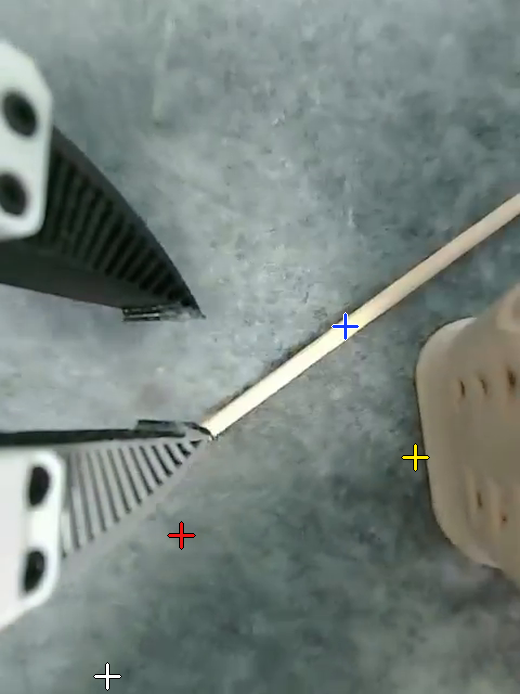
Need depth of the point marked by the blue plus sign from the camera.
15.9 centimeters.
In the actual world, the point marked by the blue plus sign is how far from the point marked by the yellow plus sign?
4.6 centimeters.
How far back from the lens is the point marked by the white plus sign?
14.5 centimeters.
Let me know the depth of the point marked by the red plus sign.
15.1 centimeters.
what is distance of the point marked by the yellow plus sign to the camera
14.9 centimeters.
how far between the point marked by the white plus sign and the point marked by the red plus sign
4.5 centimeters.
